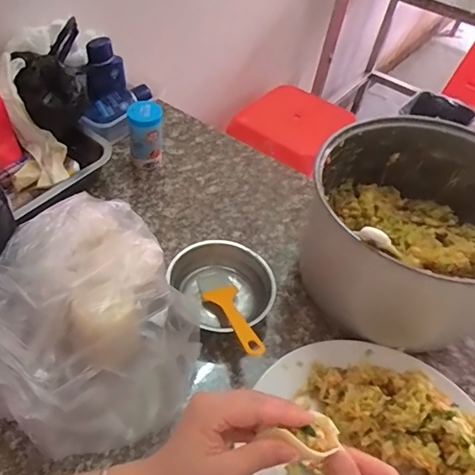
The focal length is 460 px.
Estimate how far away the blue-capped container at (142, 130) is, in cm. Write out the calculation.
Opposite edges: (143, 100), (149, 168)
Physical span ≈ 9.8 cm
Span in the image = sqrt((149 - 143)^2 + (168 - 100)^2) = 68 px
Depth = focal length * physical span / span in the image = 460 * 9.8 / 68 = 66.3 cm
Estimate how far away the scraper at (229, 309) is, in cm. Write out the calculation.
Opposite edges: (202, 280), (264, 353)
Physical span ≈ 10.4 cm
Span in the image = sqrt((264 - 202)^2 + (353 - 280)^2) = 96 px
Depth = focal length * physical span / span in the image = 460 * 10.4 / 96 = 49.8 cm
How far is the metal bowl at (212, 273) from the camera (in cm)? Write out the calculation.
Opposite edges: (168, 282), (276, 282)
Physical span ≈ 12.5 cm
Span in the image = 276 - 168 = 108 px
Depth = focal length * physical span / span in the image = 460 * 12.5 / 108 = 53.2 cm
